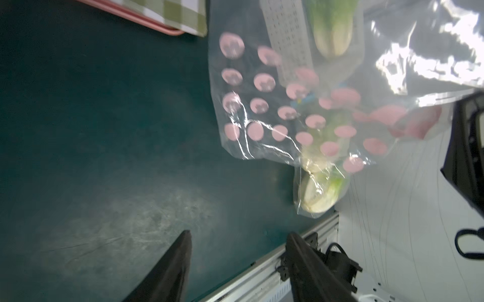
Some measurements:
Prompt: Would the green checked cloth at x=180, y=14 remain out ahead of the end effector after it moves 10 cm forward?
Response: yep

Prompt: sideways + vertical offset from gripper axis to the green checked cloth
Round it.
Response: left 8 cm and up 14 cm

